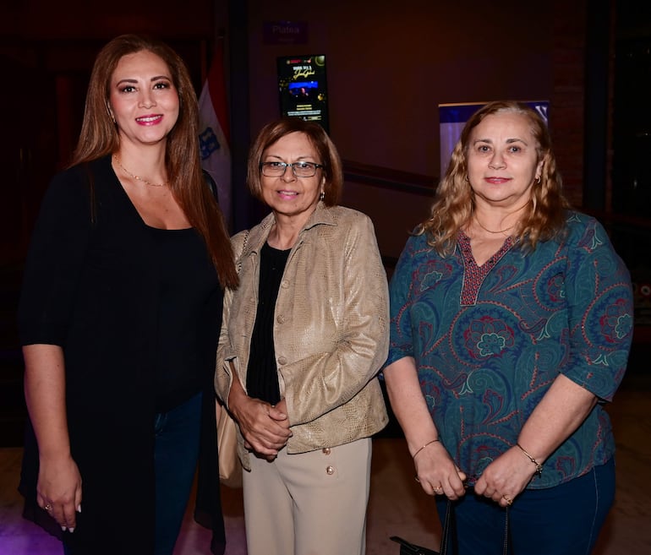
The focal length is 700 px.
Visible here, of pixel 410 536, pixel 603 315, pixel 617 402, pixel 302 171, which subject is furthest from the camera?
pixel 617 402

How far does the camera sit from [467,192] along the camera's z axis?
1.91 metres

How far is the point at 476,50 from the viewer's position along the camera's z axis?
22.7ft

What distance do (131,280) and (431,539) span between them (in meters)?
2.12

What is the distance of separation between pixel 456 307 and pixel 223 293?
2.35 ft

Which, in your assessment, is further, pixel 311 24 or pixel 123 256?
pixel 311 24

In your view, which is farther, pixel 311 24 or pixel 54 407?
pixel 311 24

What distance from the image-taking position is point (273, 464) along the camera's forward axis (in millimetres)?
1991

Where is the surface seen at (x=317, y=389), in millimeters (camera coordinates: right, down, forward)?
(-21, 301, 1869)

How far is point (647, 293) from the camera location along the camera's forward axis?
19.3ft

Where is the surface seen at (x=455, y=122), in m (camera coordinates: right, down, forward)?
(0.97, -1.17, 5.24)

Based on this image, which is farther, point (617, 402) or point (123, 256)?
point (617, 402)

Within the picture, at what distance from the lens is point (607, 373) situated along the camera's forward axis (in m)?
1.64

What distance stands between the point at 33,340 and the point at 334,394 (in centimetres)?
77

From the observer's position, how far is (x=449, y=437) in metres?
1.79

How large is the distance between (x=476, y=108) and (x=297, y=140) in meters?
3.42

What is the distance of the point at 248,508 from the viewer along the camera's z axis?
6.74ft

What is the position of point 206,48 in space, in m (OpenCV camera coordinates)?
(-1.18, -2.27, 6.93)

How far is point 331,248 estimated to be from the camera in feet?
6.43

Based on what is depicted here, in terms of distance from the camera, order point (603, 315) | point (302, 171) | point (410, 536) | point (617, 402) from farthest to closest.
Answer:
point (617, 402) > point (410, 536) > point (302, 171) > point (603, 315)

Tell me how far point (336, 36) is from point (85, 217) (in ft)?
18.7

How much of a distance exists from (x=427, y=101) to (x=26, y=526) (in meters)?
5.28

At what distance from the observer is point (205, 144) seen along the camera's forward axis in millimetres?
5812
